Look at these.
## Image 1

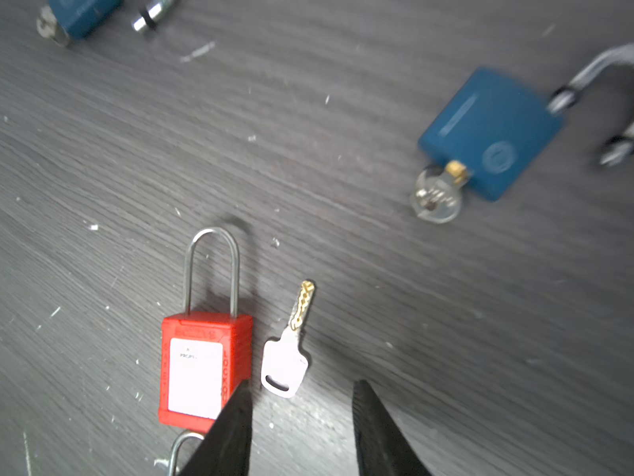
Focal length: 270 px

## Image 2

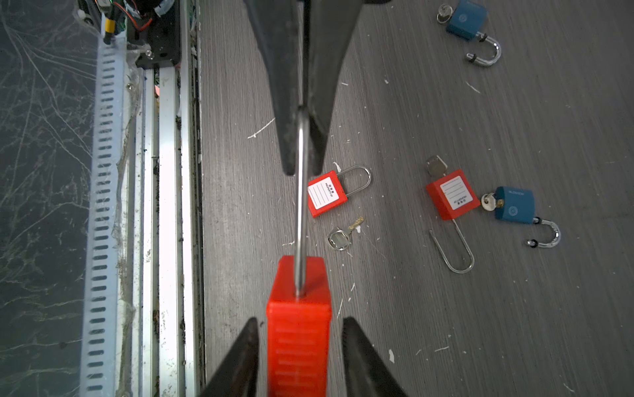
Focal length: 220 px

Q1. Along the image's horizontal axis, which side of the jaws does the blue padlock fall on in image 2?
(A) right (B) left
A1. (A) right

